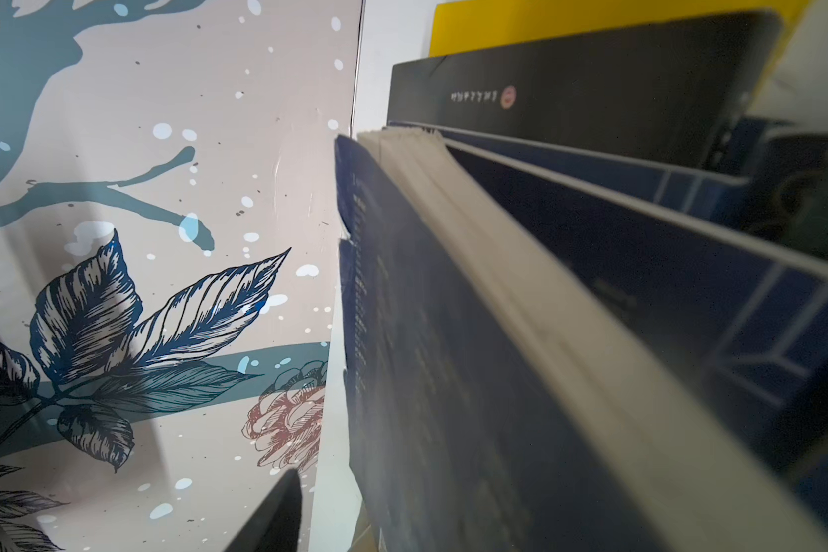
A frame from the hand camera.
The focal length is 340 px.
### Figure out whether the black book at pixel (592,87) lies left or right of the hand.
right

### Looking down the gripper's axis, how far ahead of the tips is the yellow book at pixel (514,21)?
10.5 cm

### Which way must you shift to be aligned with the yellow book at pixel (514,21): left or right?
right

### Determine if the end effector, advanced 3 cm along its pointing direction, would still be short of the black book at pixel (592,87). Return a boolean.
true

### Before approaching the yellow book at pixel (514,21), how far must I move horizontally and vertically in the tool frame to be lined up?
right by 4.7 cm and up by 12.0 cm

